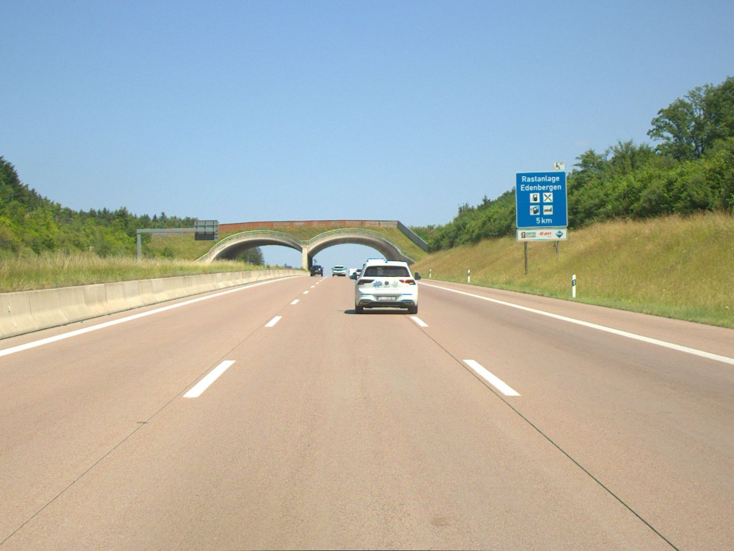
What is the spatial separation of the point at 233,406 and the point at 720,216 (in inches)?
2264

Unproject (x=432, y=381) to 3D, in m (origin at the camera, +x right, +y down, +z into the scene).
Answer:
(0.80, 1.28, 19.19)

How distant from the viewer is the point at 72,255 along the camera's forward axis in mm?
37886

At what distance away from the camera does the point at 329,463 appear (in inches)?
450

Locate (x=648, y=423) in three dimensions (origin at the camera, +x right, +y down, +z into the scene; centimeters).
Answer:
(259, 135, 1449)

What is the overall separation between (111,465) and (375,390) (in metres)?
6.87

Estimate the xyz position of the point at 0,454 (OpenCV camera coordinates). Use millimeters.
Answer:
(-2777, 1347, 11880)

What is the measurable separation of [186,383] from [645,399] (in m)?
5.42

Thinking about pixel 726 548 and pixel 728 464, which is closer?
pixel 726 548

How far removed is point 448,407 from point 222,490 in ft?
19.4

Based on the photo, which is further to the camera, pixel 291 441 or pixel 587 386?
pixel 587 386

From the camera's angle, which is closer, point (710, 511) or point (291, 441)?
point (710, 511)

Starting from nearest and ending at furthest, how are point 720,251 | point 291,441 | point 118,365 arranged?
point 291,441 → point 118,365 → point 720,251

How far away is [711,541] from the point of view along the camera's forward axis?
8.47m

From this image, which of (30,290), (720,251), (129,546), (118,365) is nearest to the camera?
(129,546)

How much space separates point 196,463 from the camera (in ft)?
37.6

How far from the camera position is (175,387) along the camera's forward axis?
1786 cm

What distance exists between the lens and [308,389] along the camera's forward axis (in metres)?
17.9

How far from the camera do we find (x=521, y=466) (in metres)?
11.4

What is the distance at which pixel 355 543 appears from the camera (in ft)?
27.4

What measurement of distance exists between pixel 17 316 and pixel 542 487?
821 inches

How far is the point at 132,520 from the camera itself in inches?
353

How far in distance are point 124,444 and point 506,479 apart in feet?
11.3
